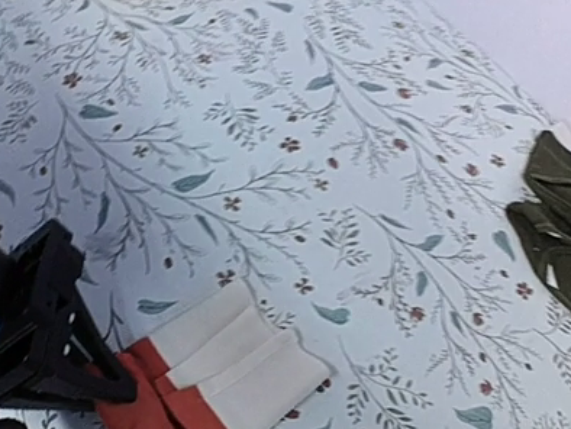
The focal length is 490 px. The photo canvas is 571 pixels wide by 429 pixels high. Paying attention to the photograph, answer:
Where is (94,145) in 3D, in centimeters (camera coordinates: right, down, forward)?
(-15.4, -5.6, 37.6)

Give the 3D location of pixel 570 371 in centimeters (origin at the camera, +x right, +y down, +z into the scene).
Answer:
(23.6, 12.9, 34.8)

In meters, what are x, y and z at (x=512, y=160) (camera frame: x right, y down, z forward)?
(0.231, -0.057, 0.467)

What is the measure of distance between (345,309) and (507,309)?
142 mm

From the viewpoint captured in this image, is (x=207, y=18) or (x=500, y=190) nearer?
(x=500, y=190)

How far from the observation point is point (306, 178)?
39.9 cm

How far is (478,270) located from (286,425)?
0.672 feet

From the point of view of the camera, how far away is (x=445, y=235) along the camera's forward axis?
39.6 centimetres

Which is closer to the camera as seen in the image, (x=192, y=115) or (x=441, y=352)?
(x=441, y=352)

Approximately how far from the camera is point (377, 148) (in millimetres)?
434

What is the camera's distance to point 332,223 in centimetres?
38.0

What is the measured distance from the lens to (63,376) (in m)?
0.205

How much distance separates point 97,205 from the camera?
0.348m

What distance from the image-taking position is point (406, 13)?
576 mm

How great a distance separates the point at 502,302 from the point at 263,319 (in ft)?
0.647

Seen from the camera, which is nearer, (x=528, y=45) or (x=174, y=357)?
(x=174, y=357)

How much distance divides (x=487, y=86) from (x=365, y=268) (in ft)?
1.008

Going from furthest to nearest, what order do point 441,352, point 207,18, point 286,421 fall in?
point 207,18
point 441,352
point 286,421

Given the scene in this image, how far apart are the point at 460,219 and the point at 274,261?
0.562 ft

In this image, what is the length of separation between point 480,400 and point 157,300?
24.1 centimetres

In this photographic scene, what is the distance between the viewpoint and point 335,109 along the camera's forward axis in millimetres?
450

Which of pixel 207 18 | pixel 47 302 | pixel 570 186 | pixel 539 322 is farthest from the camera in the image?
pixel 207 18

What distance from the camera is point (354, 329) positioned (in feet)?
1.101
